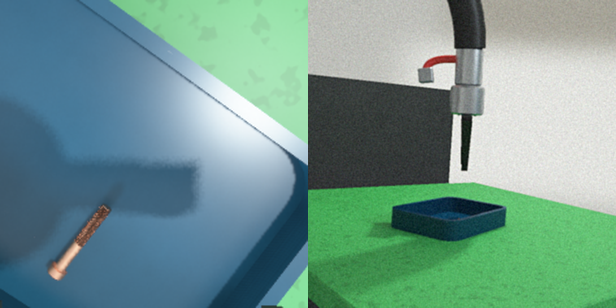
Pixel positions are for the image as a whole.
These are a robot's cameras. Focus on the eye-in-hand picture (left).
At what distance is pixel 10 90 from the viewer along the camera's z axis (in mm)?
228

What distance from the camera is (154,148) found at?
0.765 ft

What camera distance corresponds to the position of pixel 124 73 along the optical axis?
227 millimetres

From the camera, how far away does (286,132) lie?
20.5 cm

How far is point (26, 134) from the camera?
0.759 feet

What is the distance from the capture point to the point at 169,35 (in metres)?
0.227

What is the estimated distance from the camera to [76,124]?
231 millimetres
